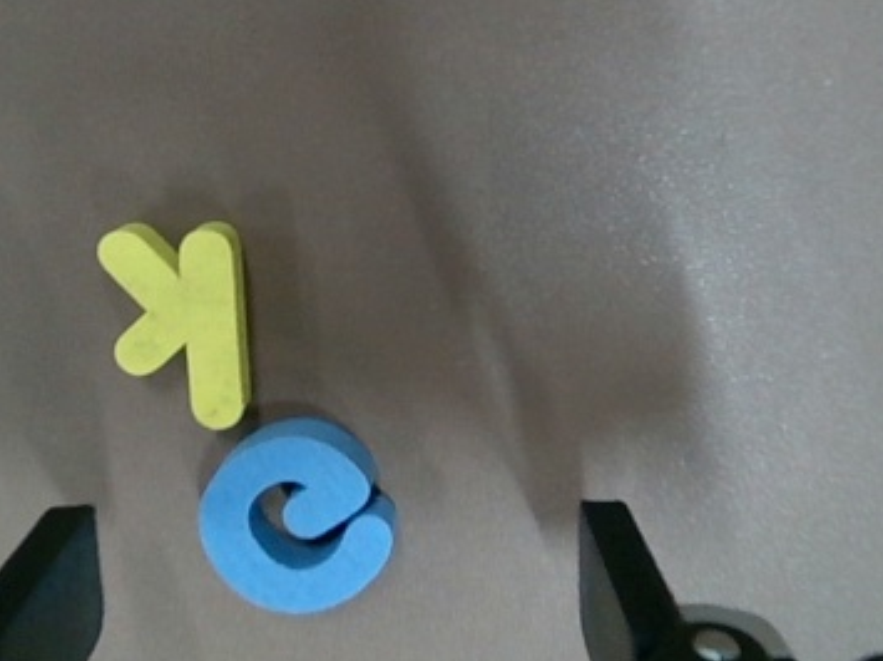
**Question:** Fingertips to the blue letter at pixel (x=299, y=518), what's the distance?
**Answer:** About 0.9 centimeters.

